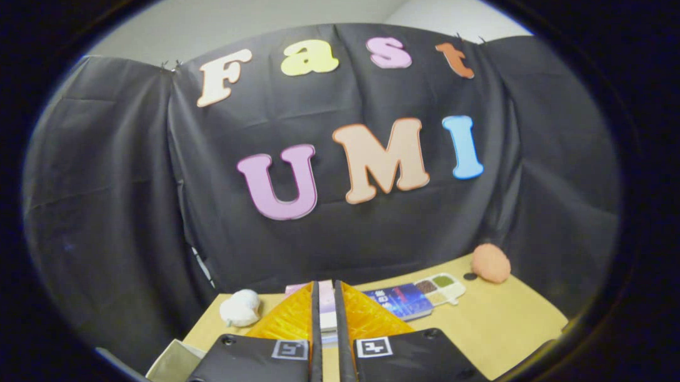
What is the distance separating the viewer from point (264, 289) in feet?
2.670

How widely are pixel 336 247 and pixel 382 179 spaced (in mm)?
372

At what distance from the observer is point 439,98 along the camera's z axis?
2.546 ft

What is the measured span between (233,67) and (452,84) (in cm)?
104.6

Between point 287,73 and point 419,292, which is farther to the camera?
point 287,73

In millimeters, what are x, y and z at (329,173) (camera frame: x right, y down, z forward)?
(-39, -78, 779)

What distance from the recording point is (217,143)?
734mm

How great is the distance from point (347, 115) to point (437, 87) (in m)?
0.486

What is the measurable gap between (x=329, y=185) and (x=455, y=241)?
2.153 ft

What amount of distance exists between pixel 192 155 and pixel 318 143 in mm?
559

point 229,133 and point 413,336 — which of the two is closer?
point 413,336

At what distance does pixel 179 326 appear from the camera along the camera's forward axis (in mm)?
436

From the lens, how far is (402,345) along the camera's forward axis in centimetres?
5.6

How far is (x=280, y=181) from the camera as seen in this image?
0.776 m

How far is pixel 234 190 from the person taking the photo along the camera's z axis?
30.48 inches

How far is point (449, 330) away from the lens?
36.9 centimetres

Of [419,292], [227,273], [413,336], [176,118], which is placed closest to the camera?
[413,336]

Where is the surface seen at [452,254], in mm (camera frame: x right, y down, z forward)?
(545, 332, 829)

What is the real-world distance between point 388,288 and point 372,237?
0.280 metres

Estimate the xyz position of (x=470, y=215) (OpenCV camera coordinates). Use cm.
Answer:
(61.7, 11.7, 81.5)

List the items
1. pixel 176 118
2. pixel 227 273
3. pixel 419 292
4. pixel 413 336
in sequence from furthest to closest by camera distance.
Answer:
pixel 227 273 > pixel 176 118 > pixel 419 292 > pixel 413 336

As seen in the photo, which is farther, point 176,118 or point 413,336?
point 176,118

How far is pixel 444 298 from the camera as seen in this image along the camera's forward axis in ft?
1.675
